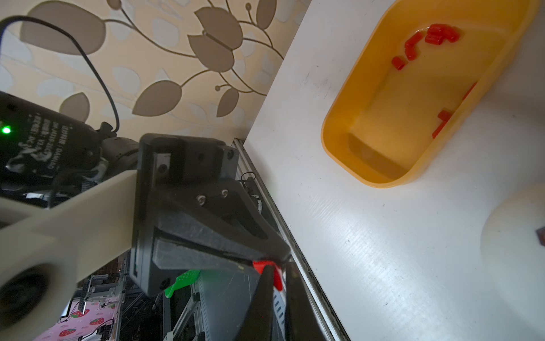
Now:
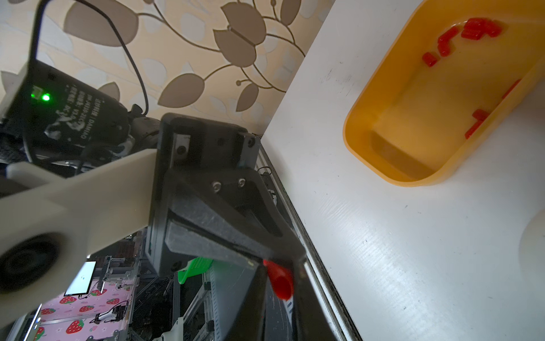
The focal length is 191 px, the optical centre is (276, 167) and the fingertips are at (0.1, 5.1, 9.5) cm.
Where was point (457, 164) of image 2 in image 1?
[427, 163]
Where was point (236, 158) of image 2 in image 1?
[217, 171]
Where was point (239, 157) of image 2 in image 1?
[220, 170]
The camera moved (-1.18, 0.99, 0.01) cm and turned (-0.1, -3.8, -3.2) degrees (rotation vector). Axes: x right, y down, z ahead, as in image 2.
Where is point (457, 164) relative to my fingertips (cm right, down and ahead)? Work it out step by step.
In image 1: (427, 163)
Lens distortion: small
Corrected for the turn = (427, 163) rotated by (0.1, 3.8, 3.2) degrees = (449, 172)
Shift in x = 449 - 457 = -8 px, too small to triangulate
Depth ≈ 23.0 cm
Right of the camera ≈ 21.9 cm
Down from the camera ≈ -0.2 cm
From the fingertips = (right, down, depth) - fingertips = (21.9, -0.2, 23.0) - (0.1, 5.1, 9.5) = (21.8, -5.3, 13.5) cm
Is that point where the fingertips would close? no
